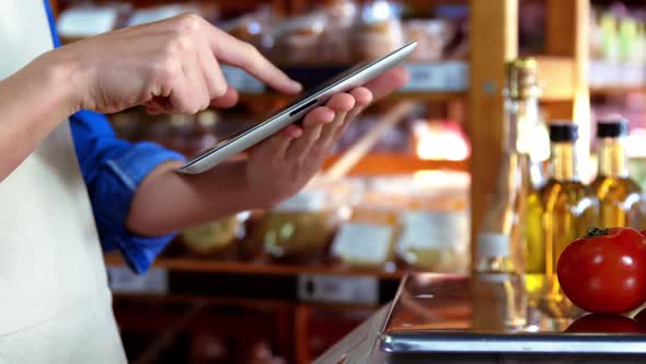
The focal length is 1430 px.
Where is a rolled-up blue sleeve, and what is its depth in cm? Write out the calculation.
Location: (117, 184)
Opposite edges: (95, 113), (142, 271)
Size in the image = √((142 - 95)² + (271 - 113)²) = 165 px
Physical size ≈ 15.5 cm
Depth = focal length · physical size / size in the image = 1430 · 15.5 / 165 = 134.3 cm
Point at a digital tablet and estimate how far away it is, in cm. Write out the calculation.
Location: (295, 110)
Opposite edges: (181, 171), (415, 44)
Size in the image = √((415 - 181)² + (171 - 44)²) = 266 px
Physical size ≈ 20.5 cm
Depth = focal length · physical size / size in the image = 1430 · 20.5 / 266 = 110.2 cm
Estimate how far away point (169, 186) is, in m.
1.307
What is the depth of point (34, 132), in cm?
105.2
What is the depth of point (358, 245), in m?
1.862
